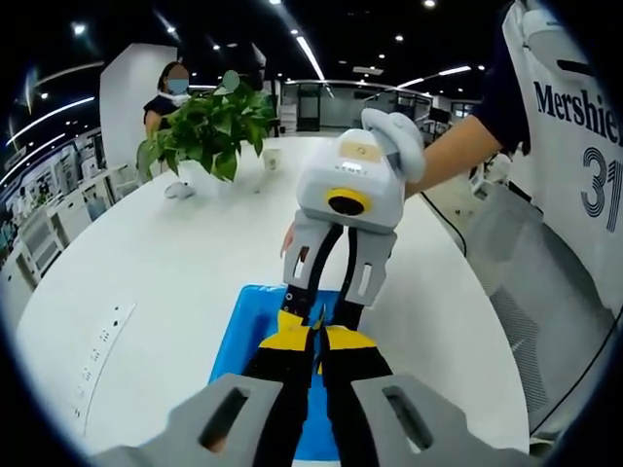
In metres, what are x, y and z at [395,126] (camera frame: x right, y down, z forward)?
(0.055, -0.072, 0.117)

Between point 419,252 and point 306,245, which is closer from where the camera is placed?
point 306,245

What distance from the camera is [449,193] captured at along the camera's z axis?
2578 mm

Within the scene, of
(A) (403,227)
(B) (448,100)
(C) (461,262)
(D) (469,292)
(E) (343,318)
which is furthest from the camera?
(B) (448,100)

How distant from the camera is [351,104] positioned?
514.7 centimetres

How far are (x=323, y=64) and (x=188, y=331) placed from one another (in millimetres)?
5989

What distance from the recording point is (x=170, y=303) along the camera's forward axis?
0.24 m

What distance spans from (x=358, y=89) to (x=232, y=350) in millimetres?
6570

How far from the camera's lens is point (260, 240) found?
37.2 centimetres

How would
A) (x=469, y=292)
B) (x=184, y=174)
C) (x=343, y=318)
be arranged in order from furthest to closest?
(x=184, y=174) > (x=469, y=292) > (x=343, y=318)

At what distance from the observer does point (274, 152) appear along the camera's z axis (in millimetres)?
686

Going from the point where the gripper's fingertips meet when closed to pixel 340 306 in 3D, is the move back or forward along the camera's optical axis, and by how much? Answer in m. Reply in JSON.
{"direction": "forward", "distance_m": 0.036}

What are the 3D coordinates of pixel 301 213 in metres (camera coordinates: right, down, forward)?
(-0.011, -0.018, 0.177)

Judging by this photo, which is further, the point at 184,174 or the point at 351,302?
the point at 184,174

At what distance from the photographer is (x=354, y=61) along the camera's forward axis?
12.174 feet

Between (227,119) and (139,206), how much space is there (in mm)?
474

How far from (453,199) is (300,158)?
2459 mm

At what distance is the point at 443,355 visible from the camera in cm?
17.8

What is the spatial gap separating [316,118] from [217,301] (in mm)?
6373

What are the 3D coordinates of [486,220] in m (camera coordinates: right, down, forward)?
(0.345, -0.027, 0.304)

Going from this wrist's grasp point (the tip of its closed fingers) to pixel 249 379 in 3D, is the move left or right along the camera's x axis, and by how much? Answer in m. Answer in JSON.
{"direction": "left", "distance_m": 0.025}

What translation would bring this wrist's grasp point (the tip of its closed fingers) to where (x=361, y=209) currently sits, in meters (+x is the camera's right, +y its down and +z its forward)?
(0.026, -0.074, 0.011)

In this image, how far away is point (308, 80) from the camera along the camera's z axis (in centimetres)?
490.9

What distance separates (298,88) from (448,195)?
5249 mm

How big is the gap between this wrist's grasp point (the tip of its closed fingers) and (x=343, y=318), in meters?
0.04

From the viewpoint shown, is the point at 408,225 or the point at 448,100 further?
the point at 448,100

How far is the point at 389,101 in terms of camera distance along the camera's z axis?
4.89 metres
